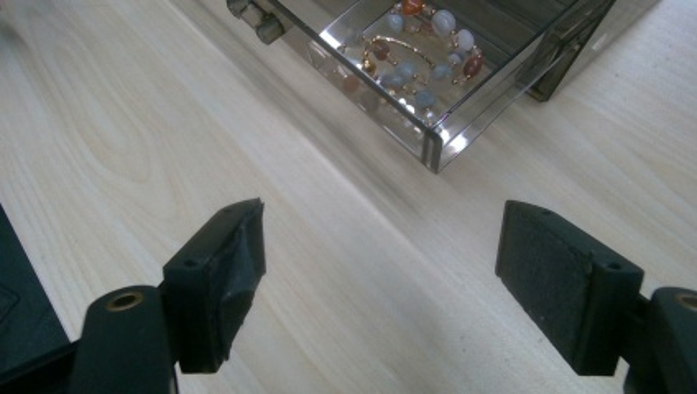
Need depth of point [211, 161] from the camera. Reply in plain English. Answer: Depth: 185 mm.
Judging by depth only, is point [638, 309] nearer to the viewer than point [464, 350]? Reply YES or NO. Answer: YES
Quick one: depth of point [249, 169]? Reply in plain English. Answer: Depth: 182 mm.
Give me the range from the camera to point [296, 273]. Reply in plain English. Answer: Around 158 mm.
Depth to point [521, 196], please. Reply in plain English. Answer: It's about 169 mm away.
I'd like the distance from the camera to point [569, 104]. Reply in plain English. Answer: 190 mm or so.
